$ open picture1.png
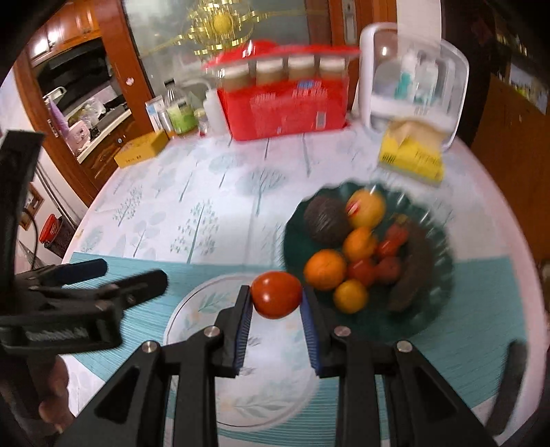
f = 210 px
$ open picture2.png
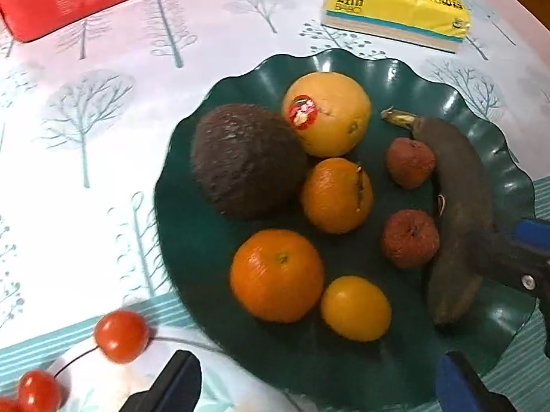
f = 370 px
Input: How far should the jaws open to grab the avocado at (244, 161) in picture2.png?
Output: 2.1 inches
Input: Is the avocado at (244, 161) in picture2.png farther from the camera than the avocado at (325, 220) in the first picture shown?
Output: no
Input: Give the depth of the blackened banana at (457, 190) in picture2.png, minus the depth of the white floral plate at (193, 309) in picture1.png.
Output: -1.8 inches
